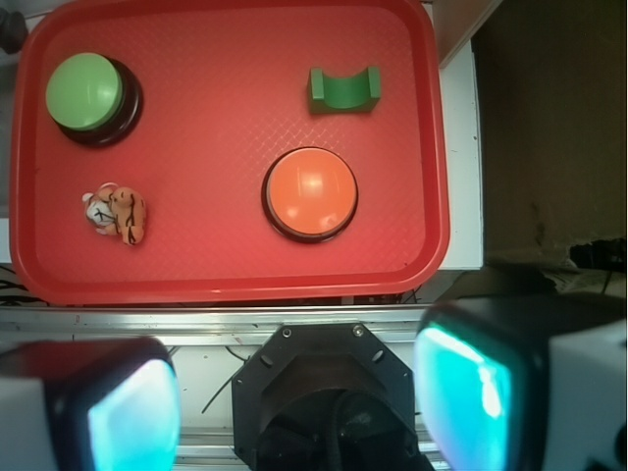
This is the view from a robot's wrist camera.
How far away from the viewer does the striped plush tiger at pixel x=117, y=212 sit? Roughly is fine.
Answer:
Approximately 30 cm.
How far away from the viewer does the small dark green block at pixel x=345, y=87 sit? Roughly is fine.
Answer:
Approximately 31 cm.
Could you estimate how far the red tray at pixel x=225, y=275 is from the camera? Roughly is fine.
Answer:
Approximately 32 cm.
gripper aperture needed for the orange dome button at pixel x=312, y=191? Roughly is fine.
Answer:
Approximately 9 cm.
